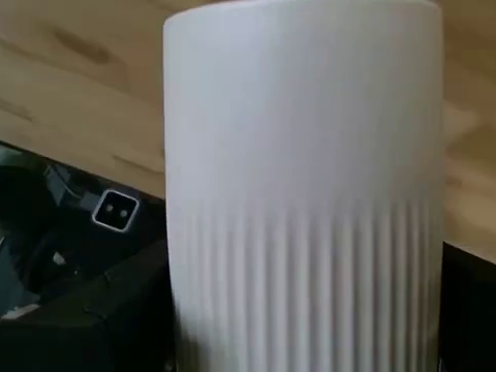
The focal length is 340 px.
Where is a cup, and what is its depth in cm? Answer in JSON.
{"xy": [306, 207], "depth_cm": 6.0}
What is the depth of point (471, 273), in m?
0.074
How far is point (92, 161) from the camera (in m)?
0.338
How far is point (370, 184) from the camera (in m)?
0.061
